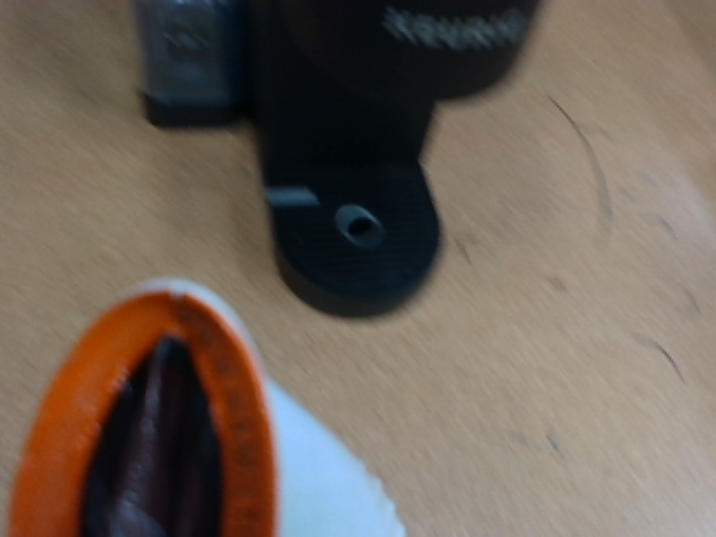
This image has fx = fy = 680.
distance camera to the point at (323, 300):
448 mm
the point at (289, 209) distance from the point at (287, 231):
19 mm
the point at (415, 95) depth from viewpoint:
295 mm
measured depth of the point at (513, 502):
413 mm
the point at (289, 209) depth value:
466 mm
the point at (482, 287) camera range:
493 mm
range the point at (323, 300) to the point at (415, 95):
188 mm
